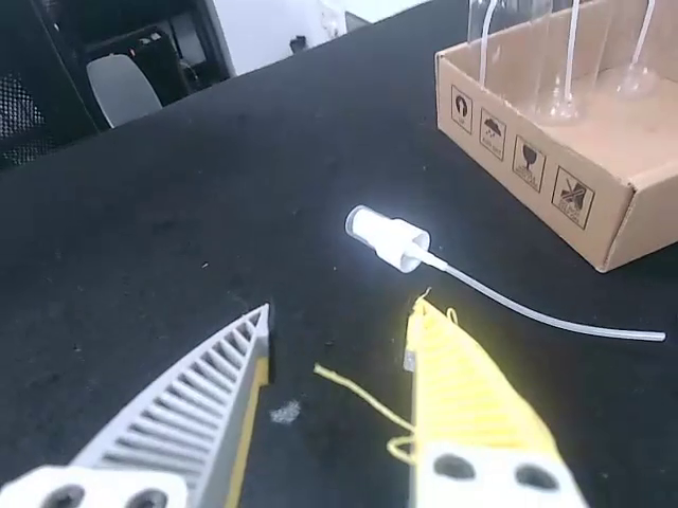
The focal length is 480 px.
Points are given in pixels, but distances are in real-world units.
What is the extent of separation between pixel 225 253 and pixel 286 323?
0.225 feet

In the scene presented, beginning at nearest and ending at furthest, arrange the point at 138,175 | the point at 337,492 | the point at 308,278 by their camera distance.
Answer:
the point at 337,492 < the point at 308,278 < the point at 138,175

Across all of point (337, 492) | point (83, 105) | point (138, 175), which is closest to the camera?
point (337, 492)

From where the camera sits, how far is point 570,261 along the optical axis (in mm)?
225

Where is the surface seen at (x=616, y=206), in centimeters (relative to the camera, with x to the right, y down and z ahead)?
(11.3, -1.6, 19.0)

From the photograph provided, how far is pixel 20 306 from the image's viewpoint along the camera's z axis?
280 millimetres

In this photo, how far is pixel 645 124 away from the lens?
0.30 metres

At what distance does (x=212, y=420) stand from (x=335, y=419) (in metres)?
0.11

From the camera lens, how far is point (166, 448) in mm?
84

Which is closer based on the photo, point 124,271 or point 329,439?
point 329,439

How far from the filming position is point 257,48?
1518 millimetres

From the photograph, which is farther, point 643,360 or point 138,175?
point 138,175

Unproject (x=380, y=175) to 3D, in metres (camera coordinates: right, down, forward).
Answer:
(0.032, -0.045, 0.298)

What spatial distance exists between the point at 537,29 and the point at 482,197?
111 mm

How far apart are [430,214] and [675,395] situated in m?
0.14

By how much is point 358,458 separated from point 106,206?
248 millimetres

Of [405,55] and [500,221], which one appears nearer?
[500,221]

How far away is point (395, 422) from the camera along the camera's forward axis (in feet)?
0.63

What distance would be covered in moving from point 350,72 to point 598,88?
184mm

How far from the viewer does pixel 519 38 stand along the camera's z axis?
286mm

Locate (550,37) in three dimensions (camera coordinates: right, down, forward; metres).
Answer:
(0.134, -0.128, 0.293)

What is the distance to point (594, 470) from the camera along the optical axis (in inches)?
6.49

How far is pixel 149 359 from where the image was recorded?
0.770 feet
